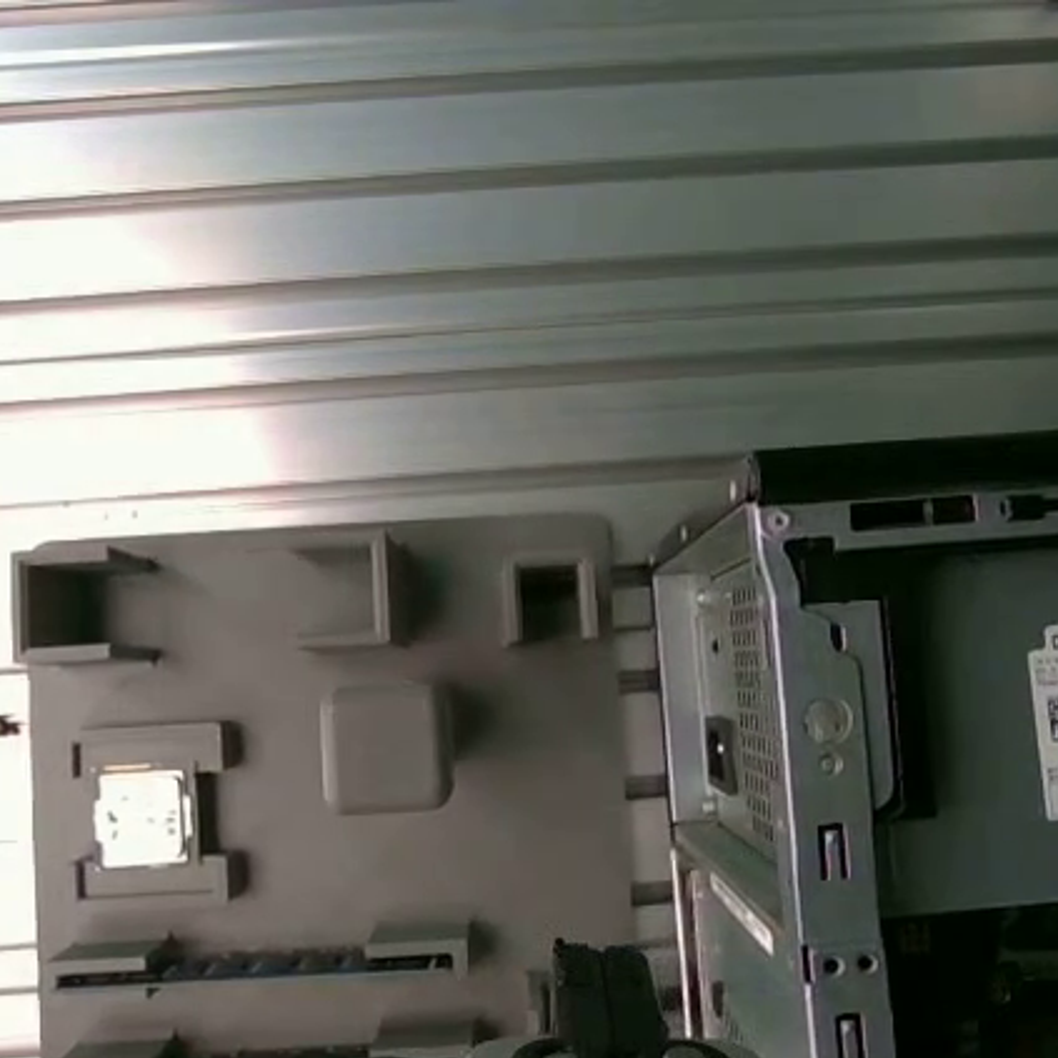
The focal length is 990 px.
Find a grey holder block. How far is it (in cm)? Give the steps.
Pixel: (63, 581)
Edges: (85, 546), (85, 664)
Span in the image = 664 - 546 = 118 px
Actual span ≈ 4.0 cm
Distance = focal length × actual span / span in the image = 990 × 4.0 / 118 = 33.6 cm
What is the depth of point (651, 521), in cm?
37.9
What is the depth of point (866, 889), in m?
0.200
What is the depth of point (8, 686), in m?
0.372
